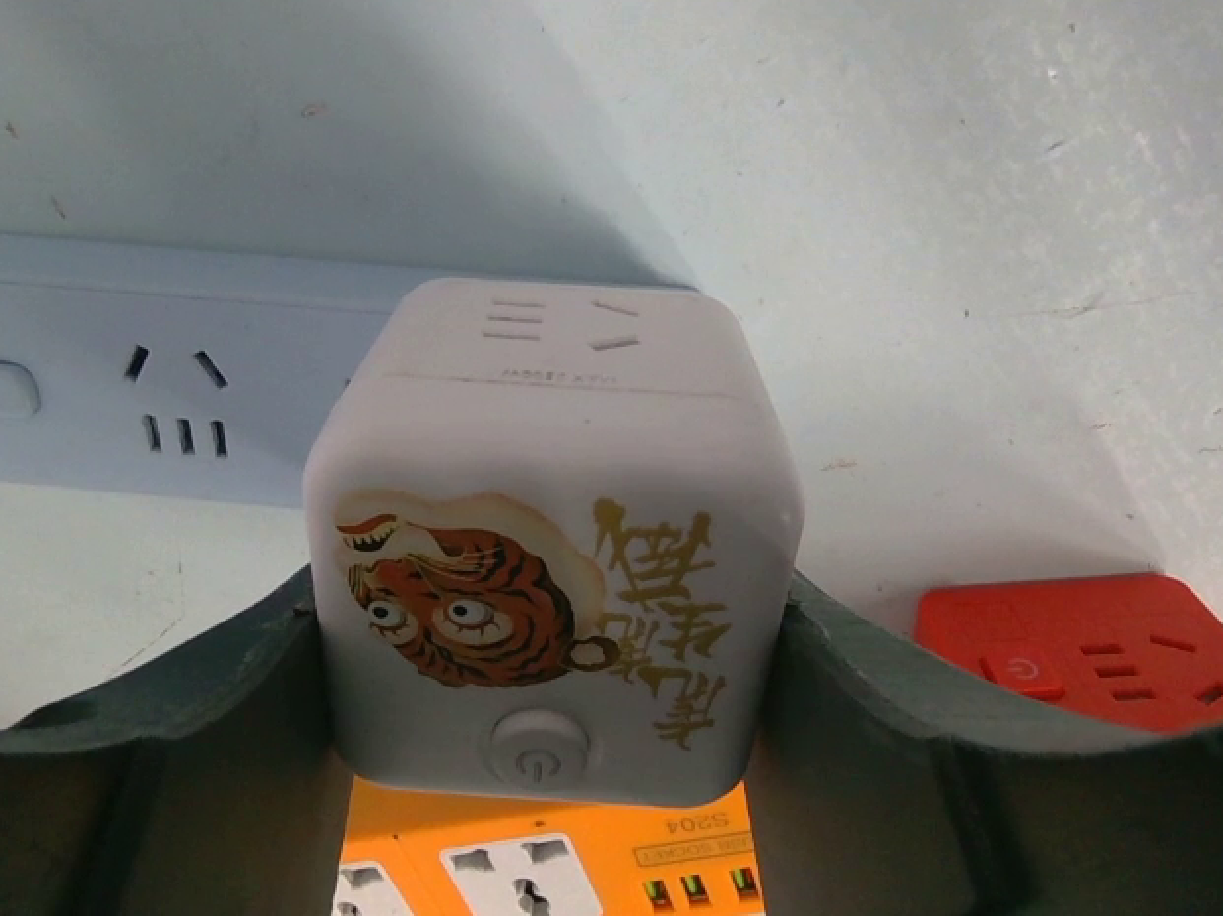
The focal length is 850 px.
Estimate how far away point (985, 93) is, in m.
0.146
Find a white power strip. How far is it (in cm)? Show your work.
Pixel: (64, 363)
Opposite edges: (83, 487), (103, 245)
Apparent span = √((103 - 83)² + (487 - 245)²) = 243 px
Physical span ≈ 4.7 cm
Distance = focal length × physical span / apparent span = 850 × 4.7 / 243 = 16.4 cm
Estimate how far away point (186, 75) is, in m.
0.152
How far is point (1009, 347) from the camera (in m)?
0.169
